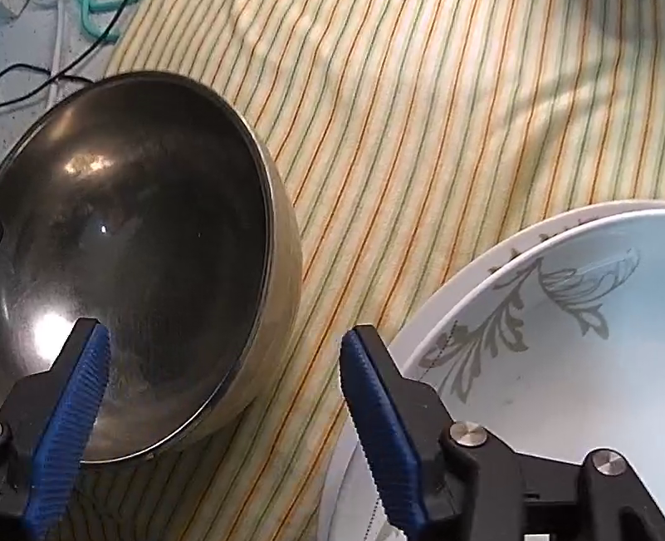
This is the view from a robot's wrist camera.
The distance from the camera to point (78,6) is 35.9 centimeters.
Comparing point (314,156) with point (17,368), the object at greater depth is point (314,156).
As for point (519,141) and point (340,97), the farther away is point (340,97).
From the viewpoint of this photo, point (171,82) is 16.3 centimeters away.
